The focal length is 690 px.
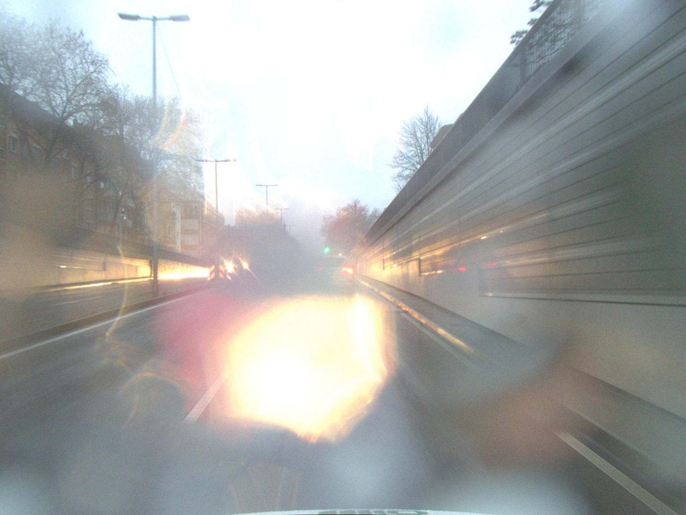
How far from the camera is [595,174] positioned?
24.9 feet

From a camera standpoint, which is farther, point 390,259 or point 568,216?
point 390,259

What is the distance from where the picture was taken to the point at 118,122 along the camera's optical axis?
184 ft

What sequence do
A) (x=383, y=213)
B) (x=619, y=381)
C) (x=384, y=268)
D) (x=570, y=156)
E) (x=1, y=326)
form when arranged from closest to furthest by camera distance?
(x=619, y=381) < (x=570, y=156) < (x=1, y=326) < (x=384, y=268) < (x=383, y=213)

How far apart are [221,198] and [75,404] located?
32.2 meters

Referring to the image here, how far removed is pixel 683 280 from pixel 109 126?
55.7 meters

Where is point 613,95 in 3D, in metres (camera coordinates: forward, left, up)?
(7.09, -2.76, 1.57)

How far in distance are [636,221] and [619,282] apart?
2.34 feet

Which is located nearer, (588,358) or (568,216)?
(588,358)

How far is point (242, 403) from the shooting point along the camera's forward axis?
691cm

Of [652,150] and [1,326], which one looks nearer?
[652,150]

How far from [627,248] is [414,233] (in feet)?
51.6

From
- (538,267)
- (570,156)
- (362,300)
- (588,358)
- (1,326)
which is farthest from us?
(362,300)

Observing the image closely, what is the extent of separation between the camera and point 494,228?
1216 cm

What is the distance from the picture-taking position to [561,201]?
28.8ft

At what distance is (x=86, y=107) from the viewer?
4926 cm

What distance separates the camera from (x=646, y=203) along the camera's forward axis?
21.1 feet

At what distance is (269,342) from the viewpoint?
38.7 metres

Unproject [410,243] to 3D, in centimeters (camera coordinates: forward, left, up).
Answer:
(2406, -232, 48)

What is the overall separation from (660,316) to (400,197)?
73.5 ft

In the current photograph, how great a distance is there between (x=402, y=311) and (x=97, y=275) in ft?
96.4

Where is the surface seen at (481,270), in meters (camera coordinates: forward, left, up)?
(13.04, -2.60, -0.23)

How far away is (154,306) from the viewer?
1850cm
